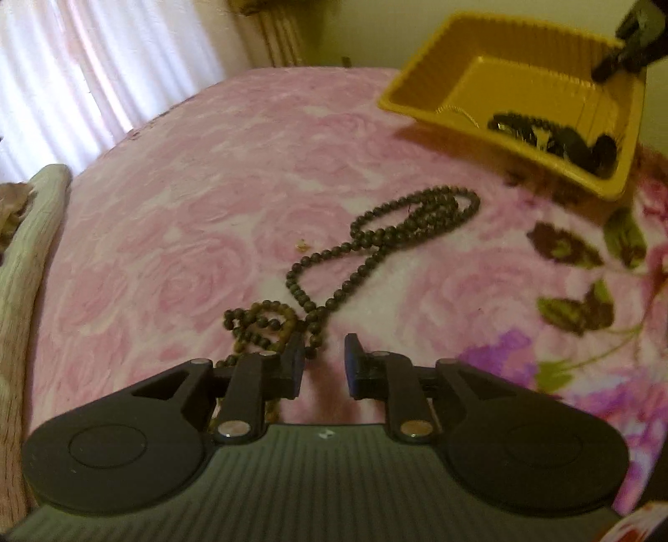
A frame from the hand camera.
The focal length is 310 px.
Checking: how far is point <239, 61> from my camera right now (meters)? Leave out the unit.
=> 1.515
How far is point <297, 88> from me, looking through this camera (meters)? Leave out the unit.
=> 0.623
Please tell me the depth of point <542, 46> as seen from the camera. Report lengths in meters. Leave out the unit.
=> 0.226
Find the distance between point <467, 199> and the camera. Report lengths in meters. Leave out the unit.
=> 0.233
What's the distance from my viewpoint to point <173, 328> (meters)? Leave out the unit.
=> 0.218
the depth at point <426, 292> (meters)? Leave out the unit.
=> 0.185
